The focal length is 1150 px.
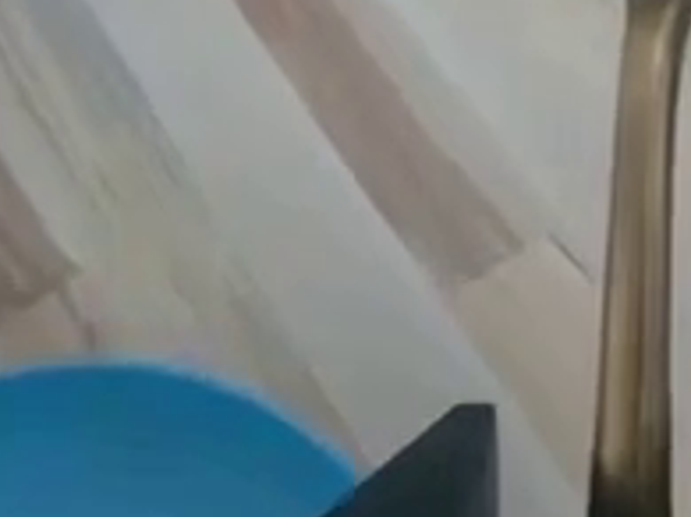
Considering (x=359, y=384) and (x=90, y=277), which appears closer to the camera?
(x=359, y=384)

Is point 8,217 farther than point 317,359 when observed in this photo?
Yes

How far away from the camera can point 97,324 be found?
1.249 feet

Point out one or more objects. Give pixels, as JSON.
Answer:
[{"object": "gold fork", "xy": [639, 61]}]

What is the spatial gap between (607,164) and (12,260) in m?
0.20

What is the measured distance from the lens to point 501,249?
13.66 inches

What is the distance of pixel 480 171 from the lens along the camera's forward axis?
36.1cm

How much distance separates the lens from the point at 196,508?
32.7 cm

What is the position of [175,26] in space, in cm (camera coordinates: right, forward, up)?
(-5.9, 42.6, 8.3)

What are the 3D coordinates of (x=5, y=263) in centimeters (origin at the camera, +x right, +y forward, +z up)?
(-11.0, 40.2, -0.2)

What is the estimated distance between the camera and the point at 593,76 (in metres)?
0.36

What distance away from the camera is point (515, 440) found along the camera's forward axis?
320 mm

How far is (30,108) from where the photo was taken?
43.0 centimetres

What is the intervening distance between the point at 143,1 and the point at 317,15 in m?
0.07

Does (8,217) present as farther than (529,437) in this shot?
Yes

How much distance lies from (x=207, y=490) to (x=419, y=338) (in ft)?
0.24

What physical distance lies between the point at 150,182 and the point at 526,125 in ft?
0.42

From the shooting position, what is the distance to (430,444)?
95 mm
